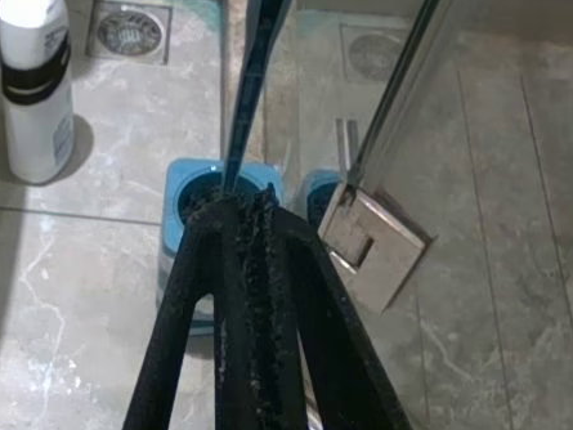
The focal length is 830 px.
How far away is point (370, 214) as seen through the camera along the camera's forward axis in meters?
0.549

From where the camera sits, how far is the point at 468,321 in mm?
542

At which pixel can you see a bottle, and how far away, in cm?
(34, 66), 74.0 cm

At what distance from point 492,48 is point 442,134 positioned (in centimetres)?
6.4

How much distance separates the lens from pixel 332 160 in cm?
59.4

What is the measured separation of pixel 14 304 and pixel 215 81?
0.392m

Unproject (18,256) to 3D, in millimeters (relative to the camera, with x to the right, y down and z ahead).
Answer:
(-279, 43, 834)

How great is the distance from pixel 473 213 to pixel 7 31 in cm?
44.6

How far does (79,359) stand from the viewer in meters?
0.794

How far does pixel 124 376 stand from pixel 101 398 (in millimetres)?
31

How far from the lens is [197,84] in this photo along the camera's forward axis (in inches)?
40.56

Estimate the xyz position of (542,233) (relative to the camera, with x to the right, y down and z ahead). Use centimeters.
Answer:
(13.3, 1.1, 46.2)

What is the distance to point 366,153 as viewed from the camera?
52.8 cm

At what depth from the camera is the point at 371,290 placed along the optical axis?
1.907 ft

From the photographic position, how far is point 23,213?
0.862 meters
